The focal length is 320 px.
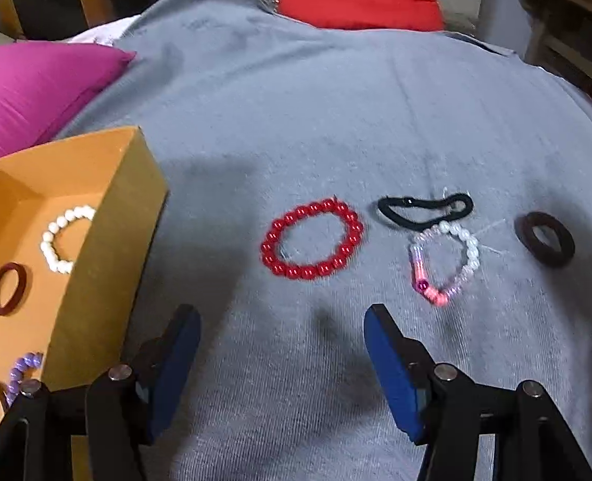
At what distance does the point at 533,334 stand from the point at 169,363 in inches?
7.61

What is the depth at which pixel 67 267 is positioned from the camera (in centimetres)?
18.2

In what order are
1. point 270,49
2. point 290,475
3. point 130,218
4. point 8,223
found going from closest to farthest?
point 290,475 → point 130,218 → point 8,223 → point 270,49

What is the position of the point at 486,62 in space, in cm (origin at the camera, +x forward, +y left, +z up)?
(41.4, -33.3, 29.9)

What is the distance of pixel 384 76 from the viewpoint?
0.348 m

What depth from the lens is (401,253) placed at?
19.3 centimetres

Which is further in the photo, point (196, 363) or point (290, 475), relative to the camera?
point (196, 363)

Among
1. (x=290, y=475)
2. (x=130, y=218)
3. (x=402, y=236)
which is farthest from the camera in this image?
(x=402, y=236)

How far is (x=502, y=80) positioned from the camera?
0.365 meters

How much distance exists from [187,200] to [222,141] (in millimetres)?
74

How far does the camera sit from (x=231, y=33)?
1.374ft

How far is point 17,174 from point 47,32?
812 mm

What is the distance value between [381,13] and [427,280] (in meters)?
0.665

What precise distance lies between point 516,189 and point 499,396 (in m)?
0.215

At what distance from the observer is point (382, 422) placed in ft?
0.438

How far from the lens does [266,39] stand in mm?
436

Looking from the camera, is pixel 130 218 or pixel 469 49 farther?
pixel 469 49

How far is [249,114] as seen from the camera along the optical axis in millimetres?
303

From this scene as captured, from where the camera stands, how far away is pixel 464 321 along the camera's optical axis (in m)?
0.160

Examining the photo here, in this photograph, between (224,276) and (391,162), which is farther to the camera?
(391,162)

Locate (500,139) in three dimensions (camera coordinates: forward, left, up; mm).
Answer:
(262, -207, 99)

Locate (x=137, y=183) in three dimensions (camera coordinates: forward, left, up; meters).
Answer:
(0.184, 0.101, 0.036)

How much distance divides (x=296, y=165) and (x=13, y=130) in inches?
12.03
